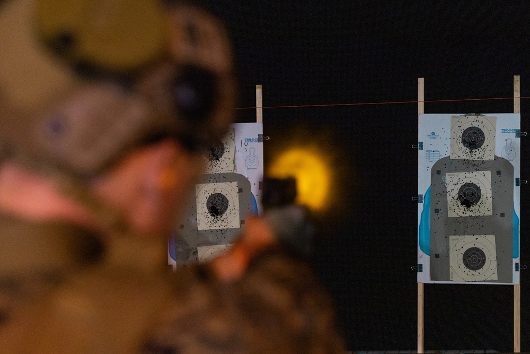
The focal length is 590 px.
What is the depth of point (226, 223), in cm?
354.5
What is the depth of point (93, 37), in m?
1.48
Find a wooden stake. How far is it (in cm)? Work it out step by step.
Pixel: (259, 105)
Opposite edges: (258, 85), (259, 122)
Size in pixels = √((259 − 258)² + (122 − 85)²) = 37 px
True size ≈ 21.9 cm
Distance = focal length × true size / size in pixels = 590 × 21.9 / 37 = 349.2 cm
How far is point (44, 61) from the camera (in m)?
1.49
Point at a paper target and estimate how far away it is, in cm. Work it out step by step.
Pixel: (217, 205)
Opposite edges: (215, 183), (219, 228)
Size in pixels = √((219 − 215)² + (228 − 183)²) = 45 px
True size ≈ 27.1 cm
Distance = focal length × true size / size in pixels = 590 × 27.1 / 45 = 355.3 cm
